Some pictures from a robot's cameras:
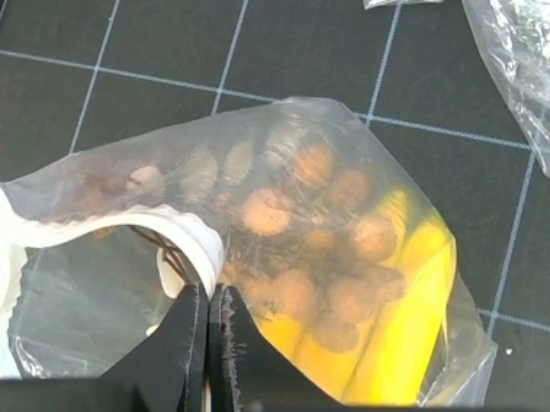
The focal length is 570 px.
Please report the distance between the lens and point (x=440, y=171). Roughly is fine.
0.38 meters.
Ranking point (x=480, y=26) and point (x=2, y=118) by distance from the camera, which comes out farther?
It's point (x=2, y=118).
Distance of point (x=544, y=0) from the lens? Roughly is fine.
About 0.36 meters from the camera.
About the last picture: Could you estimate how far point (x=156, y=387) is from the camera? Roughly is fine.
The depth is 0.08 meters.
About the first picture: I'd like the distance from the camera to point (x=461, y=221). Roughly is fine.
Point (x=461, y=221) sits about 0.37 meters away.
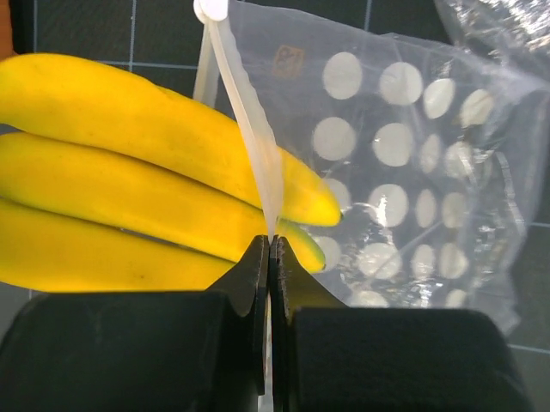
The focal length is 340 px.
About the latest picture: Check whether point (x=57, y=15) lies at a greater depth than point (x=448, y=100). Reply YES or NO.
YES
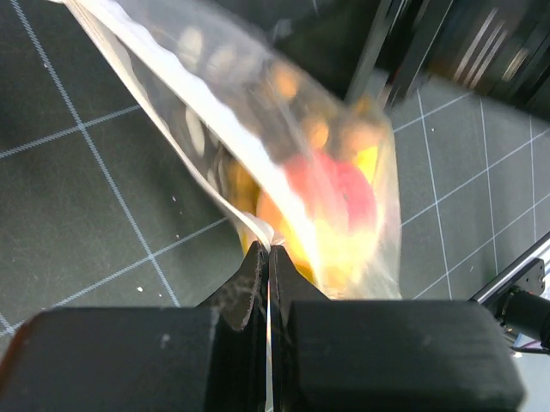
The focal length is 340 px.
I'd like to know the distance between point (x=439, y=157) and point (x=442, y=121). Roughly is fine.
About 0.04 meters.
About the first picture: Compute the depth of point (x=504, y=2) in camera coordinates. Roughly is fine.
That's 0.37 meters.
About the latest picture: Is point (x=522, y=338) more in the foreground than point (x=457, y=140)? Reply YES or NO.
NO
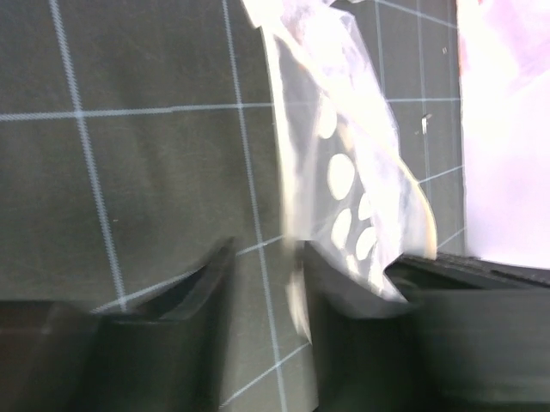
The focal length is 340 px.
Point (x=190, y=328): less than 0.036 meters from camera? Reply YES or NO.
NO
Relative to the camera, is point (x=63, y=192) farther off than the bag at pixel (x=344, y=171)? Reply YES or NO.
NO
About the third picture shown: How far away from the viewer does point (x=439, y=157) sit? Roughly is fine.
Somewhere near 0.40 meters.
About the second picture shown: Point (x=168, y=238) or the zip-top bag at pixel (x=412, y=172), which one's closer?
point (x=168, y=238)
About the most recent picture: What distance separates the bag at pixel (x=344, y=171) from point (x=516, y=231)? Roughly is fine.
About 0.45 meters, straight-line.
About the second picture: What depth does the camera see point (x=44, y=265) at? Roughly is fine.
0.14 meters or so.
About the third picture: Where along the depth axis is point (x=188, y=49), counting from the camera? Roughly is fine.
That's 0.25 meters.
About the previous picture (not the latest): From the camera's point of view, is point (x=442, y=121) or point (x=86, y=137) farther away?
Point (x=442, y=121) sits farther back.
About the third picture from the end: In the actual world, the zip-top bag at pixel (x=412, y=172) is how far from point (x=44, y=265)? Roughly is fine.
About 0.26 meters.
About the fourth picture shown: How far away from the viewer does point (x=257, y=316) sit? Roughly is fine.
Estimated at 0.27 meters.
